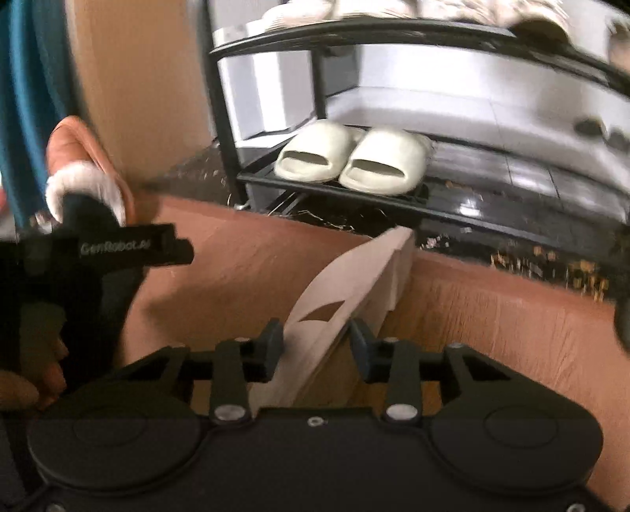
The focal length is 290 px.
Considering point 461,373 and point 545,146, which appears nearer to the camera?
point 461,373

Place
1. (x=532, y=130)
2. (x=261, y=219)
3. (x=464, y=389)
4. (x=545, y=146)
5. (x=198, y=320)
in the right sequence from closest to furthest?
(x=464, y=389) → (x=198, y=320) → (x=261, y=219) → (x=545, y=146) → (x=532, y=130)

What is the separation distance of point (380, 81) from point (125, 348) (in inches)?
65.57

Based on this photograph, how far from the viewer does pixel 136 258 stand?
0.118m

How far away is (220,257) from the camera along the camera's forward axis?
0.363 meters

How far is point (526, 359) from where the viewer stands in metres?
0.207

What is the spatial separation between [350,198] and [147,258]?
0.271m

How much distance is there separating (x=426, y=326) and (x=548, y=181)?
502 millimetres

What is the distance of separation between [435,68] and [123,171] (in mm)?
1475

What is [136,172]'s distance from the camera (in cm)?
59.2

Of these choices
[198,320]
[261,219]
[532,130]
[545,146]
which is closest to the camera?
[198,320]

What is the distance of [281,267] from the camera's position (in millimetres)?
338

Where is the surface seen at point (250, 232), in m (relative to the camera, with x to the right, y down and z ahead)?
(-0.093, -0.035, 0.400)

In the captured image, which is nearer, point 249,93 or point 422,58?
point 249,93

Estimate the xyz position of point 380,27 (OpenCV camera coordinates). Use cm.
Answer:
(6.0, -21.6, 21.0)

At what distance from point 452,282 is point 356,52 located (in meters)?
1.575

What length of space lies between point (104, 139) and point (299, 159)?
1.576 ft

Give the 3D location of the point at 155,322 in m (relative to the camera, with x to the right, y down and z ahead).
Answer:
(-0.179, 0.072, 0.286)

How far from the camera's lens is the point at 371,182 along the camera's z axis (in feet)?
1.257

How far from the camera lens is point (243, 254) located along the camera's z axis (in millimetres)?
364

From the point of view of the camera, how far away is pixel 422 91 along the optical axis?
51.59 inches

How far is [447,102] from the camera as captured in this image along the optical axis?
108.2 centimetres

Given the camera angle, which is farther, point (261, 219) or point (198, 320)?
point (261, 219)
